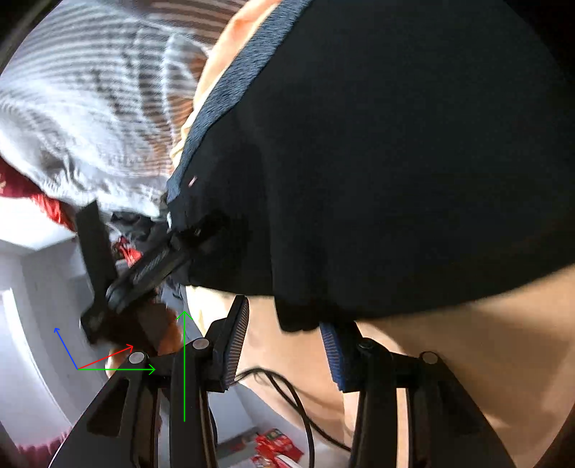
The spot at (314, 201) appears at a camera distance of 4.5 in.
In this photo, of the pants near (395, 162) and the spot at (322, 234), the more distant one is the spot at (322, 234).
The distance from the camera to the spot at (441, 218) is 2.9 in.
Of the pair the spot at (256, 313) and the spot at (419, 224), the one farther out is the spot at (256, 313).
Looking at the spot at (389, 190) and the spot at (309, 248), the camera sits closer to the spot at (389, 190).
